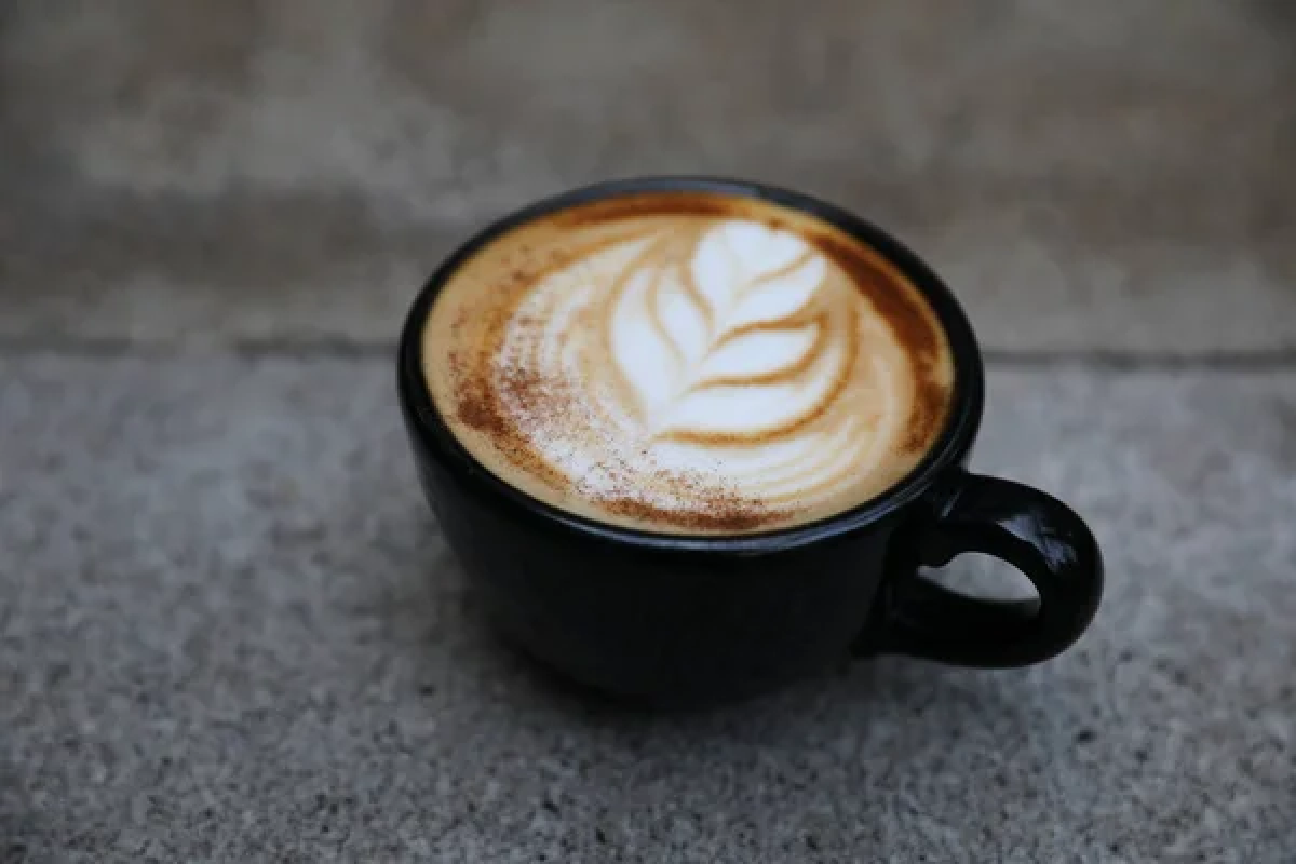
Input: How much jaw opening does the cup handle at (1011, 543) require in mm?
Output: About 34 millimeters.
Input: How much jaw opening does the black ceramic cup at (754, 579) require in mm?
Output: About 113 millimeters.
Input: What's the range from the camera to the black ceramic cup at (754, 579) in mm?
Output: About 355 millimeters.
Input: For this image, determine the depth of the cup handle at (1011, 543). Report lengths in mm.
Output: About 360 millimeters.
